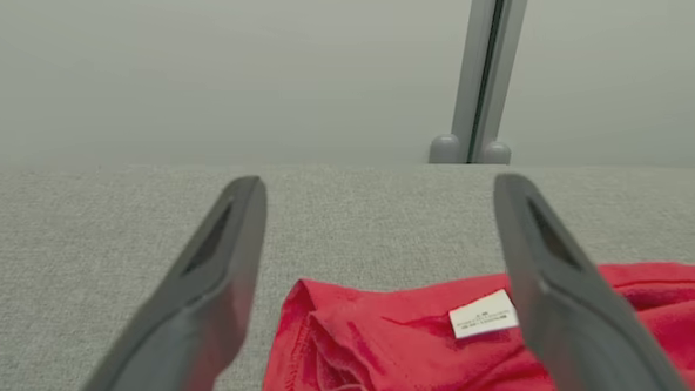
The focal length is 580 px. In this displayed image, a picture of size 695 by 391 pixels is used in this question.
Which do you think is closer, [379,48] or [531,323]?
[531,323]

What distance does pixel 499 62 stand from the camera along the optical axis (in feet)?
2.331

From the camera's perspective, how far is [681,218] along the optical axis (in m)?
0.377

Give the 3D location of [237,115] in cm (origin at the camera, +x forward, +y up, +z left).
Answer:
(74.1, 10.3, 13.7)

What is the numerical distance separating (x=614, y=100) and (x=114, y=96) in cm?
64.4

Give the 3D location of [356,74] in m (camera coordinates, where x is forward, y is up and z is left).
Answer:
(0.719, 0.154, -0.013)

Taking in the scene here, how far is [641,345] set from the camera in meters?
0.069

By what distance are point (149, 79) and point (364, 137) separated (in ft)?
0.911

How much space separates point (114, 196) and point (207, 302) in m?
0.330

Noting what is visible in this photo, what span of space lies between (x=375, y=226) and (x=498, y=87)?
442mm

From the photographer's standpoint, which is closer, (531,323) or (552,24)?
(531,323)

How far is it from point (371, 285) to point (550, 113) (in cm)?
53.7

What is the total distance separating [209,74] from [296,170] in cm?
33.8

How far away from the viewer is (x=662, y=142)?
77.6 centimetres

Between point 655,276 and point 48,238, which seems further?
point 48,238

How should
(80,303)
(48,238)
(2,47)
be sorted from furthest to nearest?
1. (2,47)
2. (48,238)
3. (80,303)

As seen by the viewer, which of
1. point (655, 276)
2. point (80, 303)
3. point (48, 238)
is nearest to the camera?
point (655, 276)

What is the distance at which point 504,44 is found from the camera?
69.7 centimetres

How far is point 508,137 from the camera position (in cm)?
76.6

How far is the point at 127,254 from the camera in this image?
1.066 feet

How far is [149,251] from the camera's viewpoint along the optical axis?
0.327 metres

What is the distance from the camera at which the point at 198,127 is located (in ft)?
2.445

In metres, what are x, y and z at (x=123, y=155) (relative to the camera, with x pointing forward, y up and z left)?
(0.759, 0.053, 0.284)
